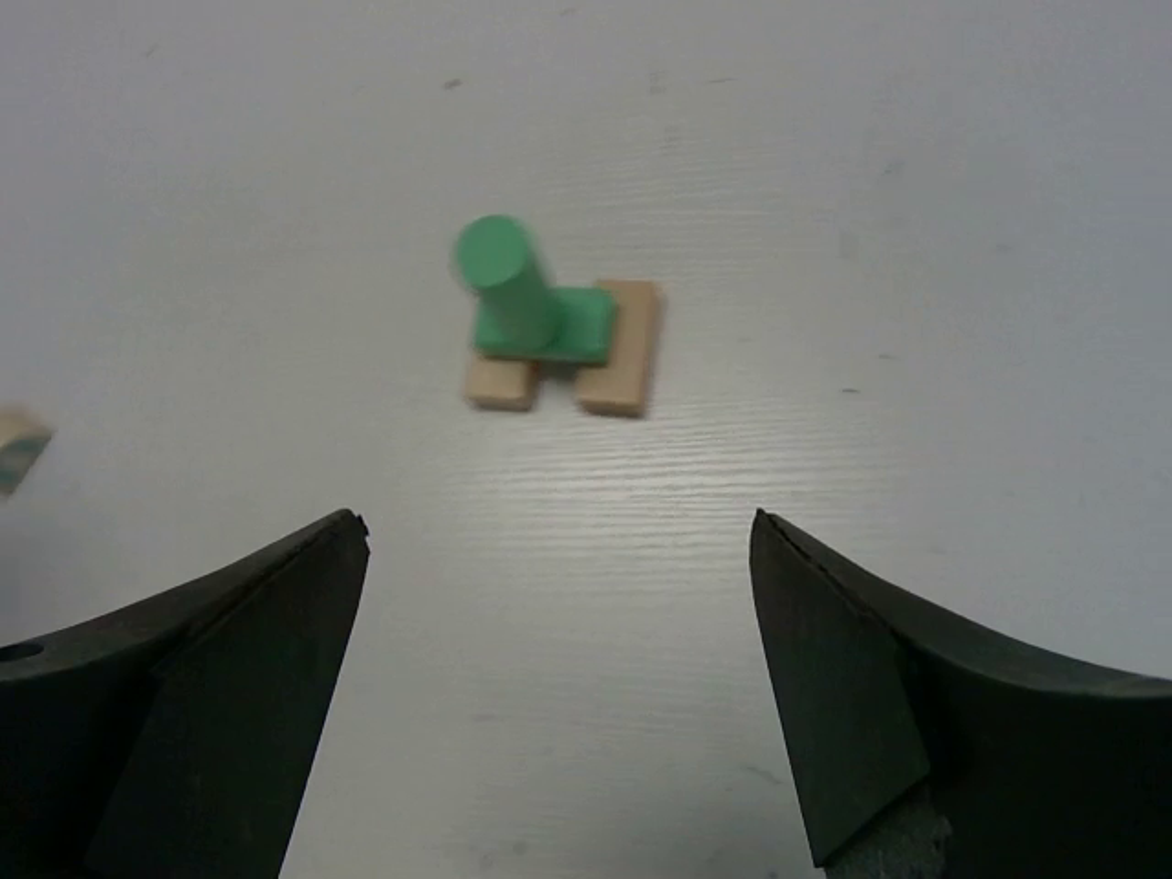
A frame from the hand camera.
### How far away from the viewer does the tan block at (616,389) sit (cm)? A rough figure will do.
~31 cm

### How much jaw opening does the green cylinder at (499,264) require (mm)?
~25 mm

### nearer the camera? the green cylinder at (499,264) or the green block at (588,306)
The green cylinder

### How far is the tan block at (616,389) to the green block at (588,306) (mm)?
~37 mm

